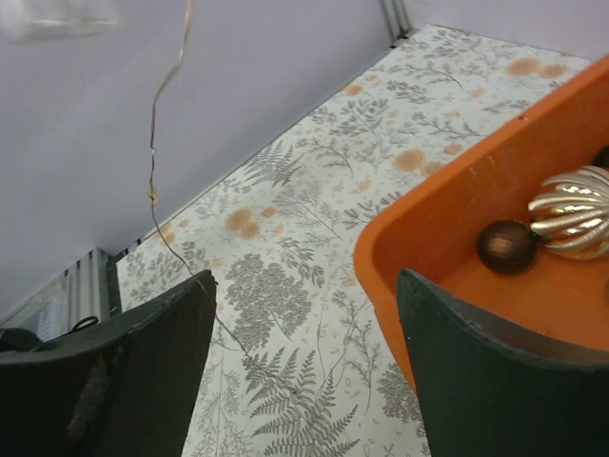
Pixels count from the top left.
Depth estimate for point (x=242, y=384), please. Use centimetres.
Close to 40.1cm.

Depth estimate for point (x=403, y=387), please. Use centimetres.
Close to 32.7cm.

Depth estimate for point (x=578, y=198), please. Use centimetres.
Close to 28.1cm.

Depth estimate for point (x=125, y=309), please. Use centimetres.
Close to 56.6cm.

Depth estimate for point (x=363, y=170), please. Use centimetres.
Close to 51.5cm.

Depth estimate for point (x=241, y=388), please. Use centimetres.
Close to 39.8cm.

